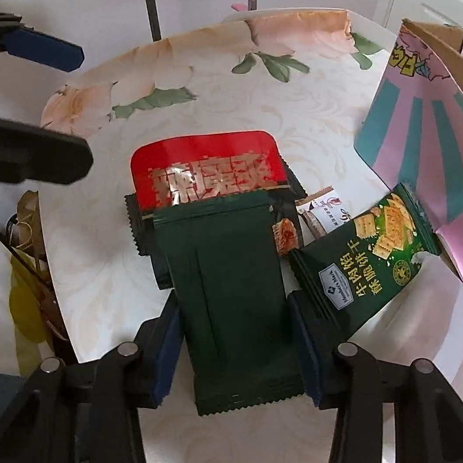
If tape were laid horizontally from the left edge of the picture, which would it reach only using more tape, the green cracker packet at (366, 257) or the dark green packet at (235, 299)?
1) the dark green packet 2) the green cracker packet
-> 2)
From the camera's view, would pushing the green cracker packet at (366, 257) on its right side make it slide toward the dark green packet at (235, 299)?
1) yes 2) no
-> 1)
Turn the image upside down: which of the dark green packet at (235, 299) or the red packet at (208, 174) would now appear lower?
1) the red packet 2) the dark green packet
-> 1)
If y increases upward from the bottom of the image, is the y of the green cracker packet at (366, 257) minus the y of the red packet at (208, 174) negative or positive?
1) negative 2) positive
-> 1)
